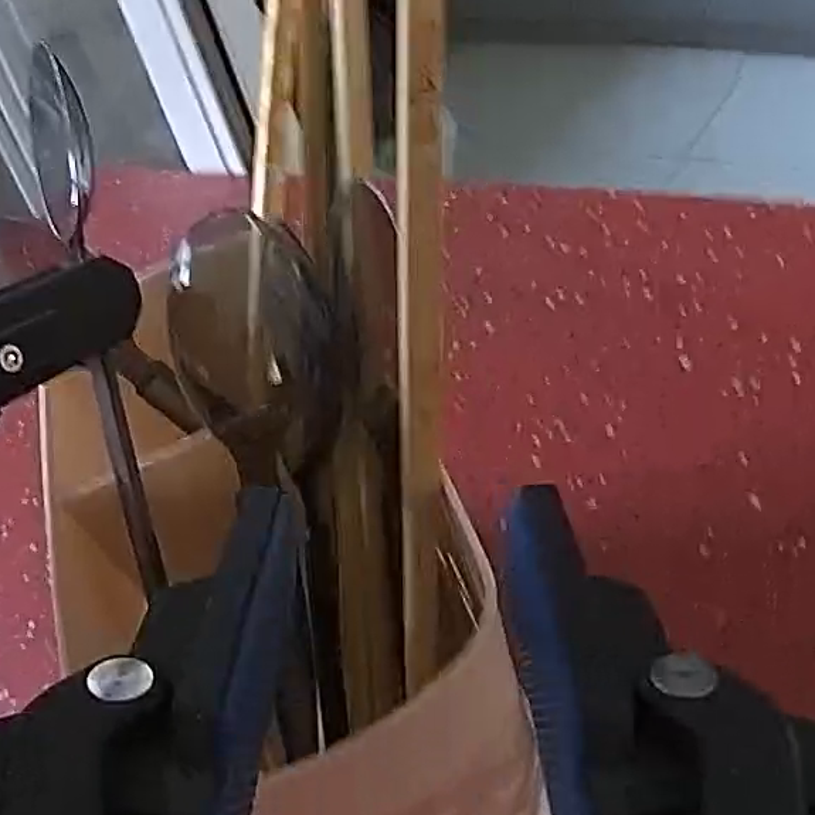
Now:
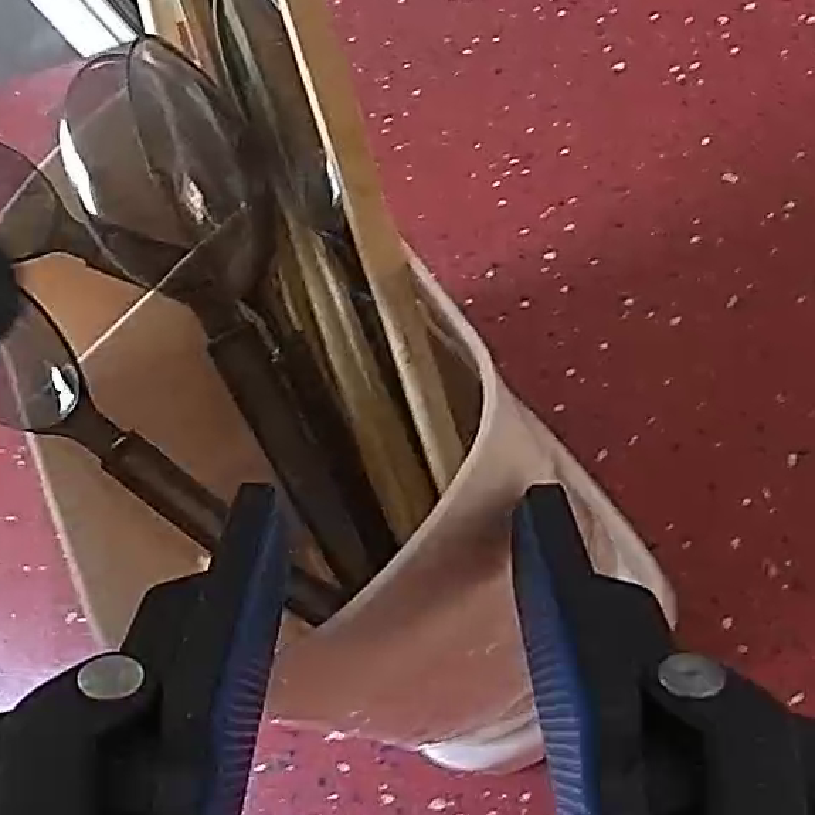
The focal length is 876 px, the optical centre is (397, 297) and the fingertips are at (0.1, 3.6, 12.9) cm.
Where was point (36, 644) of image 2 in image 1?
out of view
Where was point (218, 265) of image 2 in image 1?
[274, 430]
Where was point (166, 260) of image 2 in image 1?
[223, 413]
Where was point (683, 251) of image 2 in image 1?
[690, 559]
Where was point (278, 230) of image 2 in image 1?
[336, 427]
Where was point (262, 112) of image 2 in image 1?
[351, 319]
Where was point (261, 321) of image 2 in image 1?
[300, 496]
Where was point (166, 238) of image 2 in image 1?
[228, 396]
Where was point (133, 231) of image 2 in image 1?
[201, 378]
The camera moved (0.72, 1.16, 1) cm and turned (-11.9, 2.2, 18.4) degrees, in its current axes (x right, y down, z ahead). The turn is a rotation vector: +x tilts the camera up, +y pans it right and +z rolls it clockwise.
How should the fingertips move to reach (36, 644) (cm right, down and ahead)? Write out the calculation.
Match in image 1: out of view, so can't triangulate
Estimated depth ≈ 30.0 cm
Right of the camera ≈ -14.0 cm
Down from the camera ≈ 13.5 cm
From the fingertips = (right, down, depth) − fingertips = (-14.0, 13.5, 30.0) − (0.1, 3.6, 12.9) = (-14.1, 9.9, 17.1) cm
Between the fingers? no
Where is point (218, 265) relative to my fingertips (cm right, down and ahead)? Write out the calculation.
Match in image 1: (274, 430)
Lens distortion: too large to triangulate
Estimated depth ≈ 15.2 cm
Right of the camera = (x − centre x) × depth / focal length = (218 − 397) × 15.2 / 876 = -3.1 cm
Down from the camera = (y − centre y) × depth / focal length = (265 − 297) × 15.2 / 876 = -0.6 cm
From the fingertips = (right, down, depth) − fingertips = (-3.1, -0.6, 15.2) − (0.1, 3.6, 12.9) = (-3.2, -4.2, 2.3) cm
Between the fingers? no
